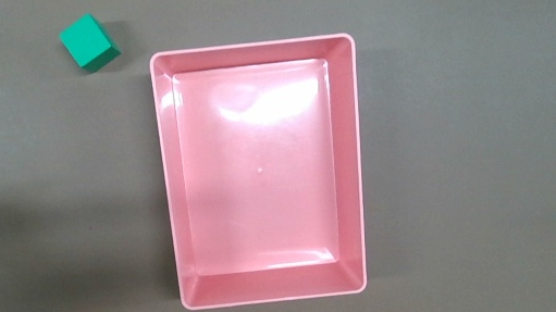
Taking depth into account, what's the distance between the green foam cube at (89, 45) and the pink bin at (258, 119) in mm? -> 240 millimetres
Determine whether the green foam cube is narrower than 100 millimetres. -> yes
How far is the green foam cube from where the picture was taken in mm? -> 530 millimetres
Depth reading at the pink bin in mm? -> 598 millimetres
